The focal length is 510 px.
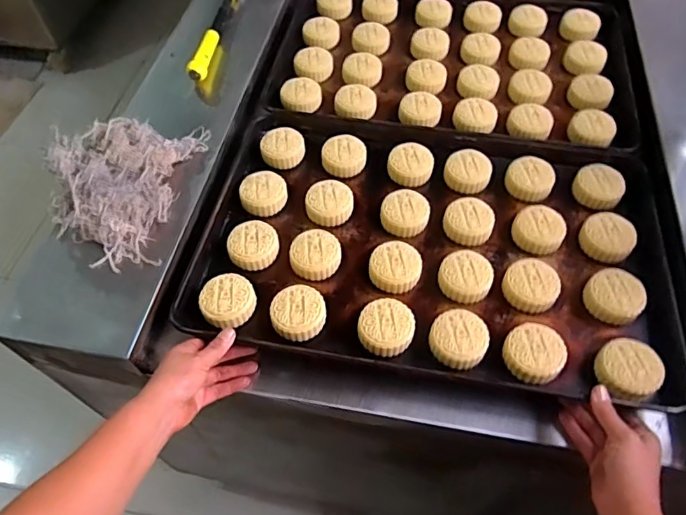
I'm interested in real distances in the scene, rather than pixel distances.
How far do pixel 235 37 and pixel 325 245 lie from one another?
0.487m

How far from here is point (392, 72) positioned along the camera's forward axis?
91.0 cm

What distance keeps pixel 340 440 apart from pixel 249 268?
80.8cm

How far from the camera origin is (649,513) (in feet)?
1.453

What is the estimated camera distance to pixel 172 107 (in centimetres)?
90.5

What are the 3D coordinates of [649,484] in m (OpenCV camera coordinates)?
(0.284, 0.210, 0.468)

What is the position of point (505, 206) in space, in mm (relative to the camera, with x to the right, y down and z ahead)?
(234, -74, 737)

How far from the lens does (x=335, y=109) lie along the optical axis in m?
0.841

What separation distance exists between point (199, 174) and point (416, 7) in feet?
1.818

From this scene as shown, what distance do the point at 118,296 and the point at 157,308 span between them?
0.053 meters

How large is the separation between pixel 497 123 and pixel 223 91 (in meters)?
0.450

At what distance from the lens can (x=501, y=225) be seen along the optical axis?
28.10 inches

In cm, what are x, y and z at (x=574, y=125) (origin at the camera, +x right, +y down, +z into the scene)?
(36.0, -20.5, 79.4)

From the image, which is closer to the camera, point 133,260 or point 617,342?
point 617,342

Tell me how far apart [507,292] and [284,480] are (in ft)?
3.080

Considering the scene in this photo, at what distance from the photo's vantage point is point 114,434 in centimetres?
44.8

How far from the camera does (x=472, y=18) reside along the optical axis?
97.2cm

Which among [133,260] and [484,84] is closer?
[133,260]

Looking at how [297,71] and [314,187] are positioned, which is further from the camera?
[297,71]

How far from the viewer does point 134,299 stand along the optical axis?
63.6cm

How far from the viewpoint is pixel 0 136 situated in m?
2.161

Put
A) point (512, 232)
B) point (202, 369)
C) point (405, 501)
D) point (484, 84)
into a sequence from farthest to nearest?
point (405, 501)
point (484, 84)
point (512, 232)
point (202, 369)

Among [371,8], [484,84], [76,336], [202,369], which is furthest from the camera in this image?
[371,8]
